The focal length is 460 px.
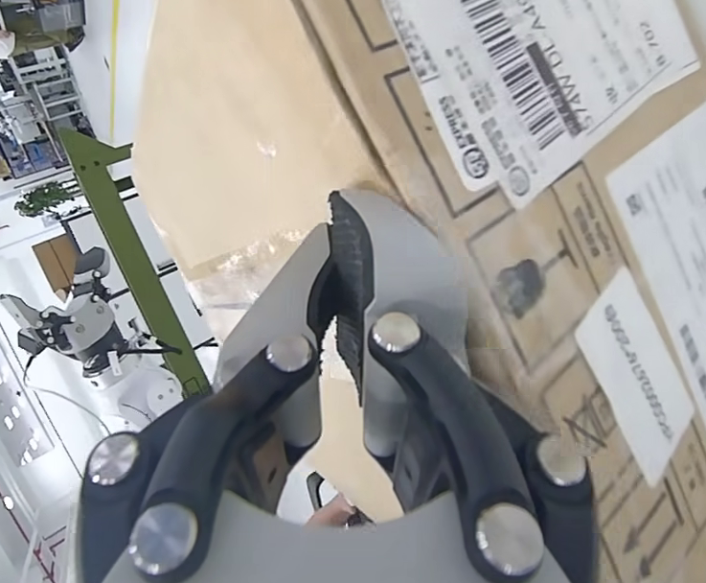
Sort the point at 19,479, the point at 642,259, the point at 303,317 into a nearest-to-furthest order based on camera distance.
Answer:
the point at 303,317, the point at 642,259, the point at 19,479

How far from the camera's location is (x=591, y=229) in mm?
116

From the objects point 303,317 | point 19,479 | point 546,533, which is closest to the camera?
point 546,533

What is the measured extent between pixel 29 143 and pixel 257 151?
6.487 meters

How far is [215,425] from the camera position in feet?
0.246

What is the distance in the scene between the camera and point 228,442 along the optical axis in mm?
74

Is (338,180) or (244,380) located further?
(338,180)

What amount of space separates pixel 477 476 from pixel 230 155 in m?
0.135

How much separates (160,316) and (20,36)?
404.6 cm

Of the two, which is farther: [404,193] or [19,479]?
[19,479]

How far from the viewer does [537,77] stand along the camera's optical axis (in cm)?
11.0

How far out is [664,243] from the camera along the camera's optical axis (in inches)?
5.09

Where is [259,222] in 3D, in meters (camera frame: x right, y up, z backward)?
(-0.036, 0.026, -0.169)

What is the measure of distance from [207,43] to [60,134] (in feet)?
2.980

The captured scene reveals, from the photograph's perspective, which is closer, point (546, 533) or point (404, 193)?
point (546, 533)

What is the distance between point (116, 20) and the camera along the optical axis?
9.101ft

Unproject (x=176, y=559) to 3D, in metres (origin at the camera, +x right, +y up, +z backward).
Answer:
(-0.021, -0.032, -0.058)

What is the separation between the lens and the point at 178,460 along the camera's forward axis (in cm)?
7.0

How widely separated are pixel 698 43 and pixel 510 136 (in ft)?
0.370

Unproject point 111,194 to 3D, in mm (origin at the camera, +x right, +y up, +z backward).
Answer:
(-476, 188, -866)

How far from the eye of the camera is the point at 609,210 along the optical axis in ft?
0.391

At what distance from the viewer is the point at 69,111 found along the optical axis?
4904 millimetres

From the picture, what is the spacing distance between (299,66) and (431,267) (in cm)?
5.4
